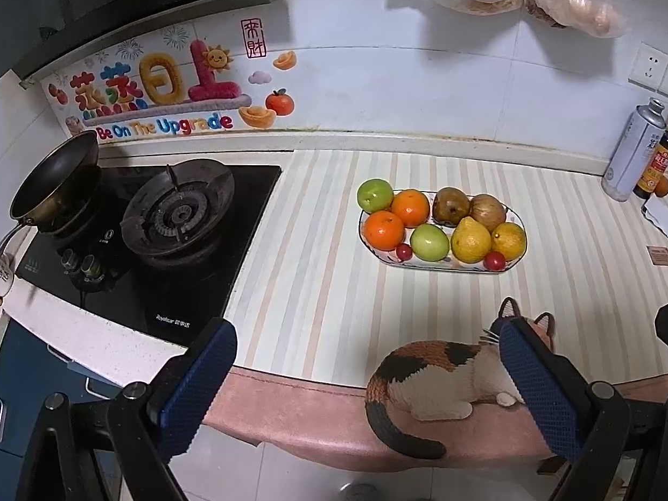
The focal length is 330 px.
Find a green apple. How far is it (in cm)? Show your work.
Location: (431, 244)
Edges: (413, 232), (447, 255)
Apparent span = √((447 - 413)² + (255 - 232)²) = 41 px
Physical span ≈ 6.1 cm
Depth = focal length · physical span / apparent span = 330 · 6.1 / 41 = 49.1 cm
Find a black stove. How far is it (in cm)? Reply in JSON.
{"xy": [153, 251], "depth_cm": 48.7}
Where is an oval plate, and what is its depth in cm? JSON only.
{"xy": [445, 266], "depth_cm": 48.3}
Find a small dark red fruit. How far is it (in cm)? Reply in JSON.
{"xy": [493, 261], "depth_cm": 45.5}
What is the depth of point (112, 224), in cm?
57.8
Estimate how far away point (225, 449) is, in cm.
91.7
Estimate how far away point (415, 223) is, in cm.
52.3
